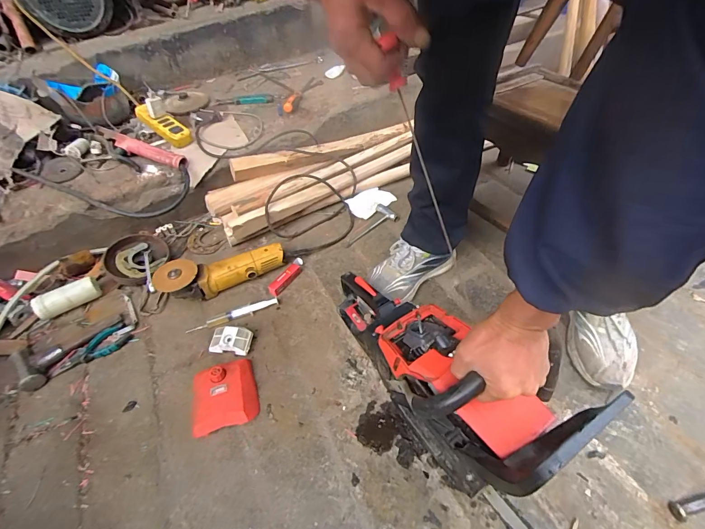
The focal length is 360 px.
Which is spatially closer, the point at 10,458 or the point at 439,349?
the point at 439,349

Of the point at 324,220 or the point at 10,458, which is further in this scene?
the point at 324,220

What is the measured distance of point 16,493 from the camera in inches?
23.52

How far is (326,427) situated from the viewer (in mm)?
620

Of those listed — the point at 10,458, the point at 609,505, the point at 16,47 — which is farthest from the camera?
the point at 16,47

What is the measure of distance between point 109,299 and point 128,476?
17.70 inches

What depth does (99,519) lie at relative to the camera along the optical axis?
561 millimetres

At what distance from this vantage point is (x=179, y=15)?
1.290 m

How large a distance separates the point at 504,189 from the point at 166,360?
101.0cm

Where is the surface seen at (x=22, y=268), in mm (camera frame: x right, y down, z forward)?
(-825, 11, 890)

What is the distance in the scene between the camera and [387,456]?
22.94 inches

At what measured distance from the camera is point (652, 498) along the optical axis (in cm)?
52.8

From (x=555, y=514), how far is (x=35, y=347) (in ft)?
3.437

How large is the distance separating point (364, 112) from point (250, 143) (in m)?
0.373

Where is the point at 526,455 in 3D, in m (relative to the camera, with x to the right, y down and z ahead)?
(0.192, 0.211, 0.394)

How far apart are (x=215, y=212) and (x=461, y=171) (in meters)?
0.655

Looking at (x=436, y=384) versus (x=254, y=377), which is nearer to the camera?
(x=436, y=384)

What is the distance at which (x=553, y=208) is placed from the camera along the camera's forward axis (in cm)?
28.3

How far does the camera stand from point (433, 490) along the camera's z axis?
547mm

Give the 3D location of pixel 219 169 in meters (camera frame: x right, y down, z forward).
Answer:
(-0.373, -0.266, 1.002)

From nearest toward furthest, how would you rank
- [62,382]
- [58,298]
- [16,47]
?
[62,382] → [58,298] → [16,47]

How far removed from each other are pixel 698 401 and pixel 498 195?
0.660 meters

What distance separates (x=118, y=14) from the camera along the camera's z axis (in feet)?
4.198
